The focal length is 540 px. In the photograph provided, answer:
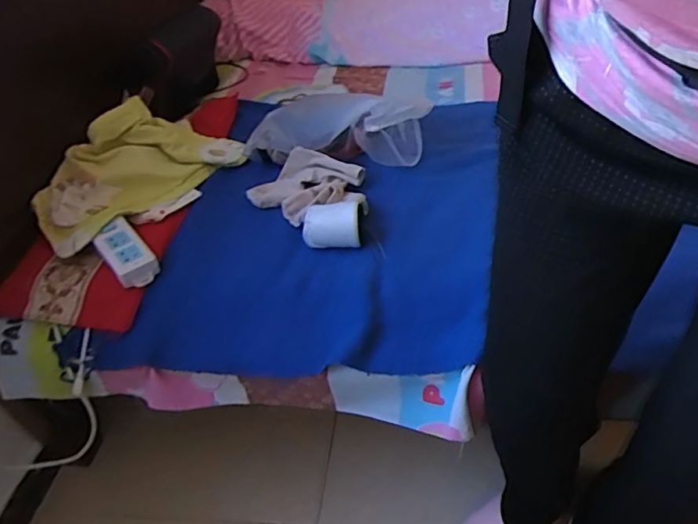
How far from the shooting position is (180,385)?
80.6 cm

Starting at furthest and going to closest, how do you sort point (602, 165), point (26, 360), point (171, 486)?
point (171, 486) > point (26, 360) > point (602, 165)

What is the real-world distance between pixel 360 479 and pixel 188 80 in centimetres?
90.7

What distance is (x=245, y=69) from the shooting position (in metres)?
1.412

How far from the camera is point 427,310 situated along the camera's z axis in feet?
2.577

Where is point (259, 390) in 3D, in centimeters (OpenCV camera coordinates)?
(-13.3, 19.4, 82.3)

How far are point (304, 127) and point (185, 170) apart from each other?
236 millimetres

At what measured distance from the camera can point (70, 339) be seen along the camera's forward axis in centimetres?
82.4

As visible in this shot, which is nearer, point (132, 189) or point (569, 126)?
point (569, 126)

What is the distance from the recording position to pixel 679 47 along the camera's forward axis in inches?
9.88

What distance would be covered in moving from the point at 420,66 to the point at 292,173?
1.760ft

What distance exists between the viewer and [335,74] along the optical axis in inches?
53.89

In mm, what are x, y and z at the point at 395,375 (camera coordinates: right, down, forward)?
(65, 156, 735)

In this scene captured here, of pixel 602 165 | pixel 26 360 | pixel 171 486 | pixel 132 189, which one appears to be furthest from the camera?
pixel 171 486

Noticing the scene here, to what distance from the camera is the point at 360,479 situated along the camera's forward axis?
103.1cm

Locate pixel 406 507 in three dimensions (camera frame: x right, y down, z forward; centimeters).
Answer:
(11.1, 46.6, 101.3)

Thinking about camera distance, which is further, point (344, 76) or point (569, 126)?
point (344, 76)

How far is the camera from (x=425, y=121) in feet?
3.500

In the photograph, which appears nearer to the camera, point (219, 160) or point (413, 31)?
point (219, 160)

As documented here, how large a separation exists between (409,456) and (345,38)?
1.035m

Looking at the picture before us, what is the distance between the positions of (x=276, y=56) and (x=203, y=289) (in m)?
0.833

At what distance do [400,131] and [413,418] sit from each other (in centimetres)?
55.4

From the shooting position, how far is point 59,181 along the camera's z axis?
0.967 m
